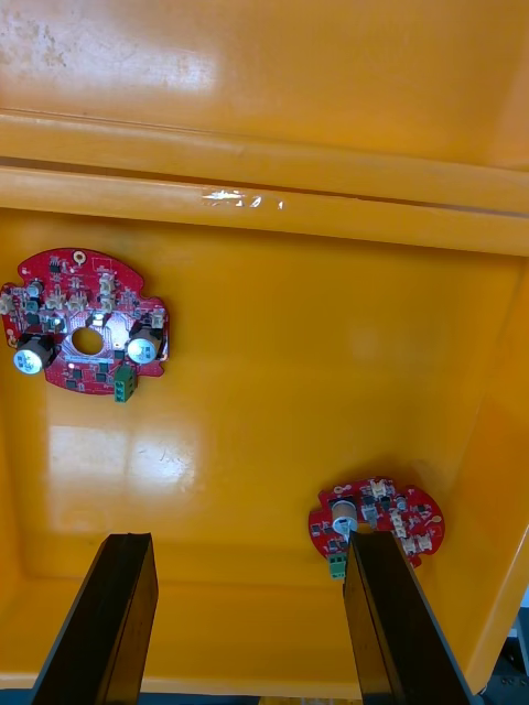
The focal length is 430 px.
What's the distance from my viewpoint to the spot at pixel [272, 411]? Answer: approx. 10.7 inches
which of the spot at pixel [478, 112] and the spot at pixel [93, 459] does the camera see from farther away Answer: the spot at pixel [93, 459]
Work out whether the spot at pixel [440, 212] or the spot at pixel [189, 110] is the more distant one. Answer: the spot at pixel [189, 110]
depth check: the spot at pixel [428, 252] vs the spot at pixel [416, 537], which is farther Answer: the spot at pixel [416, 537]
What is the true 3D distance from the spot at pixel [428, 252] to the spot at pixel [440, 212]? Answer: approx. 2.8 inches
